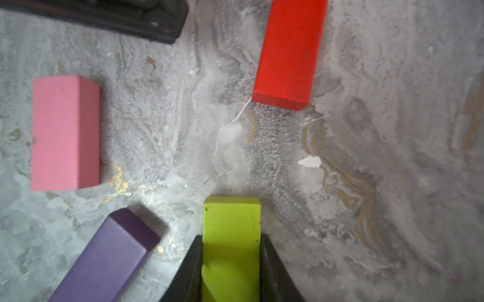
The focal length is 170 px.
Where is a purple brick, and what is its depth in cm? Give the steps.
Position in the image: (104, 261)
Edges: (82, 251), (129, 284)
Apparent span = √((129 - 82)² + (284 - 251)²) = 57 px
Physical span ≈ 2.9 cm
Depth = focal length · physical span / apparent span = 170 · 2.9 / 57 = 8.6 cm
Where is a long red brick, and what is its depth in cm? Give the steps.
Position in the image: (288, 52)
Edges: (262, 46), (317, 56)
Apparent span = √((317 - 262)² + (56 - 46)²) = 56 px
Physical span ≈ 2.9 cm
Depth = focal length · physical span / apparent span = 170 · 2.9 / 56 = 8.8 cm
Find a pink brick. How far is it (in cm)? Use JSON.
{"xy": [65, 133], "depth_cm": 9.2}
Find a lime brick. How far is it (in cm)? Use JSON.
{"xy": [232, 224], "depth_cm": 8.2}
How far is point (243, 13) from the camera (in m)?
0.107
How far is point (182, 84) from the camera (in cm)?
10.6
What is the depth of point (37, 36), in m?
0.113
